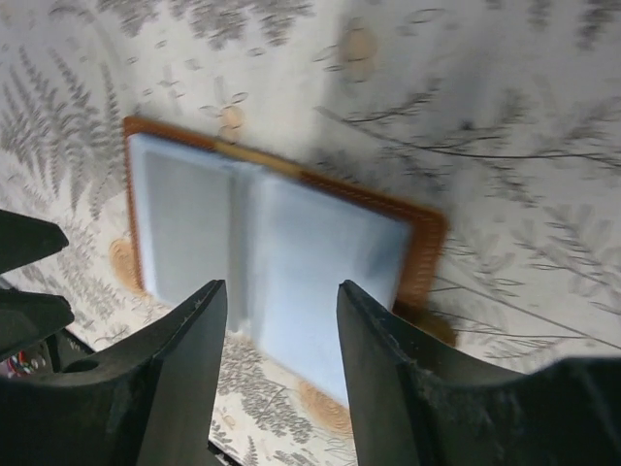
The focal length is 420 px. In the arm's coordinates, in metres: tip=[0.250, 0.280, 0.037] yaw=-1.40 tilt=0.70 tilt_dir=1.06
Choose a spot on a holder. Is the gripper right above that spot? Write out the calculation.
Holder: pixel (426, 244)
Where the gripper would land: (317, 258)
Gap right in the image ≈ 0.040 m
Gap up in the image ≈ 0.014 m
Image right, in the arm's axes = (cos(yaw), sin(yaw)) = (cos(-1.40), sin(-1.40)) = (0.170, -0.985)
Image up, in the arm's axes = (-sin(yaw), cos(yaw)) = (0.985, 0.170)
Move = gap right × image right + gap up × image up = 0.040 × (0.170, -0.985) + 0.014 × (0.985, 0.170) = (0.021, -0.037) m
Target = tip + move = (0.250, 0.280) + (0.021, -0.037) = (0.271, 0.243) m
Distance to move = √(0.021² + (-0.037)²) = 0.043 m
Lined up (within 0.02 m)? 0.043 ≥ 0.02, so no
